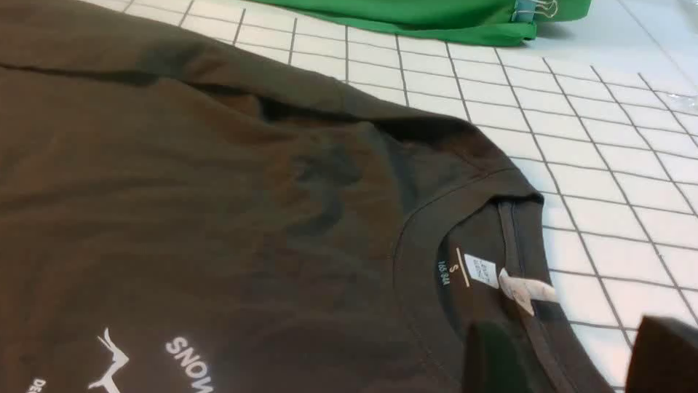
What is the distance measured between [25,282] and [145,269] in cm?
5.3

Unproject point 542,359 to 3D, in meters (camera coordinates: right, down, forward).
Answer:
(0.090, 0.076, 0.312)

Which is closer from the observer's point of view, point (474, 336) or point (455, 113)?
point (474, 336)

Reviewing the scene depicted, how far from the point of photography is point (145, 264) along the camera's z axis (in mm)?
323

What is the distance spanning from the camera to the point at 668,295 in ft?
1.219

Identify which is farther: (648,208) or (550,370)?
(648,208)

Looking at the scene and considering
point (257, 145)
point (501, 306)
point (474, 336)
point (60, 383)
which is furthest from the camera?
point (257, 145)

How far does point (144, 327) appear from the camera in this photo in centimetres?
29.2

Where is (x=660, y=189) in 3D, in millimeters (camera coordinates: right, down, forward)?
(214, -5, 460)

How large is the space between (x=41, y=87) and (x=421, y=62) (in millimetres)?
310

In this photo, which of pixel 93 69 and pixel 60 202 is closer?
pixel 60 202

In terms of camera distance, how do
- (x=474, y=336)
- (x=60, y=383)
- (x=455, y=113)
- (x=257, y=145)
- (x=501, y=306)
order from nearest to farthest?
(x=474, y=336) → (x=60, y=383) → (x=501, y=306) → (x=257, y=145) → (x=455, y=113)

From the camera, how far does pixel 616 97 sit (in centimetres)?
57.4

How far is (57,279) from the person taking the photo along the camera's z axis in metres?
0.306

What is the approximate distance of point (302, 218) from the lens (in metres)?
0.367

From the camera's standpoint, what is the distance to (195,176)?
15.09 inches

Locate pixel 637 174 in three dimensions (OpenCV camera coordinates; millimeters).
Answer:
(203, -16, 472)

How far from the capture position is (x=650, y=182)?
0.467 m

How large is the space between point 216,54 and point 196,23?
0.419ft

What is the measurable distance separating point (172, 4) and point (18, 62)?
191 mm

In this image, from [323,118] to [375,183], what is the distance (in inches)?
3.01

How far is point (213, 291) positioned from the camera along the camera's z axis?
0.315 meters

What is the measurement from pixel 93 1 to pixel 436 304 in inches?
17.16
